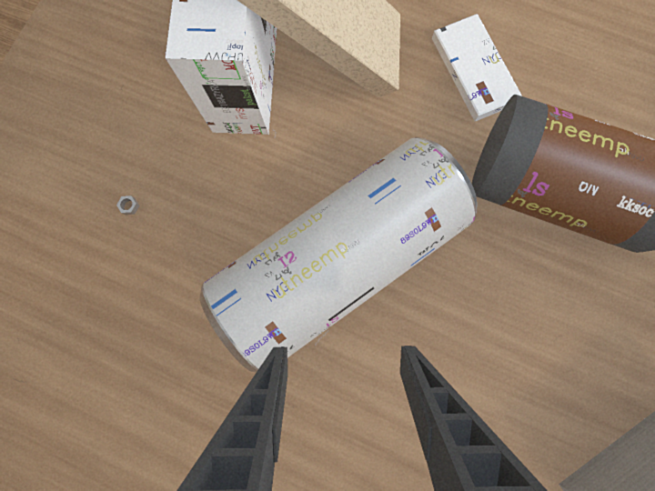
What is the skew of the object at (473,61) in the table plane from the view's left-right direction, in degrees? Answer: 68°.
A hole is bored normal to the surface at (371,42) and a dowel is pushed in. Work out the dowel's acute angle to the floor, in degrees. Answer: 40°.
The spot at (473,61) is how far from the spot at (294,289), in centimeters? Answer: 17.3 cm.
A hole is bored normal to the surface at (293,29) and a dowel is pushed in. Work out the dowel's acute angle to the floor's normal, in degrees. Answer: 90°.
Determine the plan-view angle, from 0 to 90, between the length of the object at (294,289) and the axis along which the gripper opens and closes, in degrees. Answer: 35°.
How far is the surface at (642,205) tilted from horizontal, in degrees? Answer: 35°.
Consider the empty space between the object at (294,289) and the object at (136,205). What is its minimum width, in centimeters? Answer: 6.9 cm.
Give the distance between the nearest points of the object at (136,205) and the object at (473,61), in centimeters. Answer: 19.8 cm.
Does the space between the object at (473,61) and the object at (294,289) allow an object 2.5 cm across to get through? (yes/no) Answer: Yes.
